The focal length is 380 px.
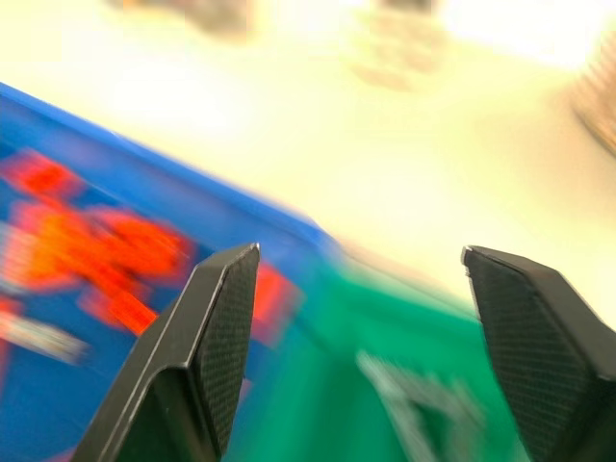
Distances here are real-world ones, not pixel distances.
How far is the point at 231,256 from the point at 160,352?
0.030 meters

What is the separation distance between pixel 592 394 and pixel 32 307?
0.263m

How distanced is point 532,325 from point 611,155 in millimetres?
380

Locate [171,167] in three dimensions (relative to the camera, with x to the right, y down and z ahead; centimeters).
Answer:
(-8.0, -3.8, 23.1)

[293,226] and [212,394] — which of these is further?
[293,226]

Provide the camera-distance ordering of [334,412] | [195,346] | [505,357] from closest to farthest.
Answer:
1. [195,346]
2. [505,357]
3. [334,412]

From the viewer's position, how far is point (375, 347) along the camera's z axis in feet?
0.645

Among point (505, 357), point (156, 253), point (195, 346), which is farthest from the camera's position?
point (156, 253)

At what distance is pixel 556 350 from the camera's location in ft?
0.204

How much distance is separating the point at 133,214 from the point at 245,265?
197 millimetres

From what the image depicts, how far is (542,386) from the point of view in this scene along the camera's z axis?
2.59 inches

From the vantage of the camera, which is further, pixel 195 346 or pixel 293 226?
pixel 293 226

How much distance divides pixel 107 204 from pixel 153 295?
3.17 inches

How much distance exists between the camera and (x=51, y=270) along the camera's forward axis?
23.2cm

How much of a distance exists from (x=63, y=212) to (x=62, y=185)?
25mm

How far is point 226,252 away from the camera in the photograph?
0.088 m

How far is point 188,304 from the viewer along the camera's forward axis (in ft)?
0.218

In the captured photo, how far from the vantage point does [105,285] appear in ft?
0.748

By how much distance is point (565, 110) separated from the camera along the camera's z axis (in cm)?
38.7

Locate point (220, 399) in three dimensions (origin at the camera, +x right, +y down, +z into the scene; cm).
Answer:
(-1.5, 3.0, 6.8)

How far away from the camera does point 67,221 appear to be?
0.821 ft

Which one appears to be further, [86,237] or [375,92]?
[375,92]

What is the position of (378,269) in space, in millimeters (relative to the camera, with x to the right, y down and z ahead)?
(48, 25, 244)
